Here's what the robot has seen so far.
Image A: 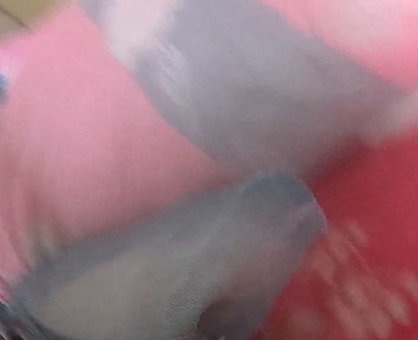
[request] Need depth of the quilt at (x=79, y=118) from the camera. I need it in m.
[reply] 0.425m
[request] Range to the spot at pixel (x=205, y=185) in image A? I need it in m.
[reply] 0.384m
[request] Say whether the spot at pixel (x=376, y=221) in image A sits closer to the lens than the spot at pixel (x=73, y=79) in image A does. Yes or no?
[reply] Yes
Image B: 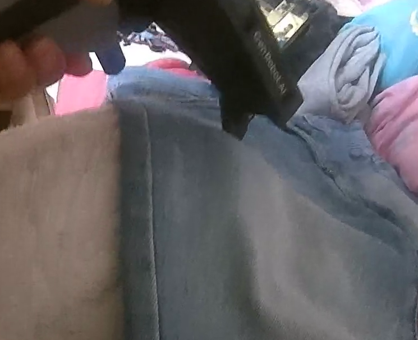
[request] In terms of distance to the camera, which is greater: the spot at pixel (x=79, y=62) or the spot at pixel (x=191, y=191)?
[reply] The spot at pixel (x=191, y=191)
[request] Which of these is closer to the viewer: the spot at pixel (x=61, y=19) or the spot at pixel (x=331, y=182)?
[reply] The spot at pixel (x=61, y=19)
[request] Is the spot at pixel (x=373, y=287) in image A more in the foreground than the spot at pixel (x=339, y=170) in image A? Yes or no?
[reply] Yes
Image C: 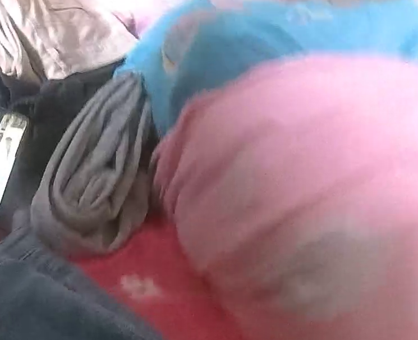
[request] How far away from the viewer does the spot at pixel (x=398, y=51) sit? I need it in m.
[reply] 0.358m
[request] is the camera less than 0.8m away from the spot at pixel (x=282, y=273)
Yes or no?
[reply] Yes
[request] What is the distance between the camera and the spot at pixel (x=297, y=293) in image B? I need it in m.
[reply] 0.197m
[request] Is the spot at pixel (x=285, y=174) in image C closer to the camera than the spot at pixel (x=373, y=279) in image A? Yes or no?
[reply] No
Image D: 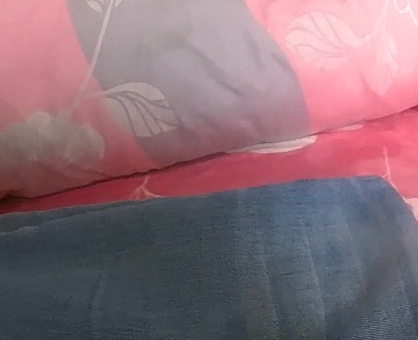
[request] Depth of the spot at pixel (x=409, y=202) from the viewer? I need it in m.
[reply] 0.255m
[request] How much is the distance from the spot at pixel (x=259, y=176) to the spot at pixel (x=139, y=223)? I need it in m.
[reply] 0.132m
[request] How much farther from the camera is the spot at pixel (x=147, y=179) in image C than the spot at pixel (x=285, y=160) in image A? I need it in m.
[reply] 0.143m
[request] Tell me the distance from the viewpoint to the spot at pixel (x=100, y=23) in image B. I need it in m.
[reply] 0.165m
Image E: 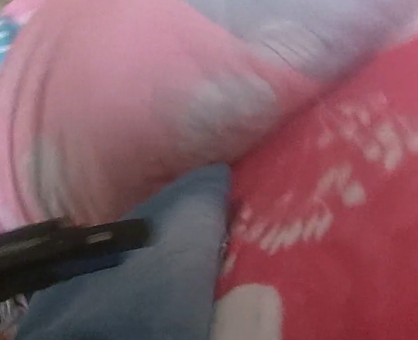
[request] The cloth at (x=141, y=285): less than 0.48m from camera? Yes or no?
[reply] Yes
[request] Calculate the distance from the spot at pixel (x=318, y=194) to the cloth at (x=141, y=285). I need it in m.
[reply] 0.125m
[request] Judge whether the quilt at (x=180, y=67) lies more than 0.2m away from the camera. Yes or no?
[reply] Yes
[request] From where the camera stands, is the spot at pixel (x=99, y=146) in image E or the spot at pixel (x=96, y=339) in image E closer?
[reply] The spot at pixel (x=96, y=339) in image E
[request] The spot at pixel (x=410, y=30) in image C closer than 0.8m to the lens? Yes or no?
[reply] Yes
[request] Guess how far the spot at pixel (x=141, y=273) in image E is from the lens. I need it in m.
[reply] 0.235m
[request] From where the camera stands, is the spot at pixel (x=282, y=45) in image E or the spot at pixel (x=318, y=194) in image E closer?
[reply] The spot at pixel (x=318, y=194) in image E
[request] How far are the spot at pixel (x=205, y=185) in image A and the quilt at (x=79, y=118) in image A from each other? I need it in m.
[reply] 0.154m
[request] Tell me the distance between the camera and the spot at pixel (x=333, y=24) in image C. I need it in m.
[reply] 0.361m
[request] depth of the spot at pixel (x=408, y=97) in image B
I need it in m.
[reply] 0.492m
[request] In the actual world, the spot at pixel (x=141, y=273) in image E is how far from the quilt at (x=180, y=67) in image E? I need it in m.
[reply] 0.203m
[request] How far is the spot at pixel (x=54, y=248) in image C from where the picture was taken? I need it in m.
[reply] 0.399m
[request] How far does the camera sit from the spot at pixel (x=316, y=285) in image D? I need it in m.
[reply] 0.174m
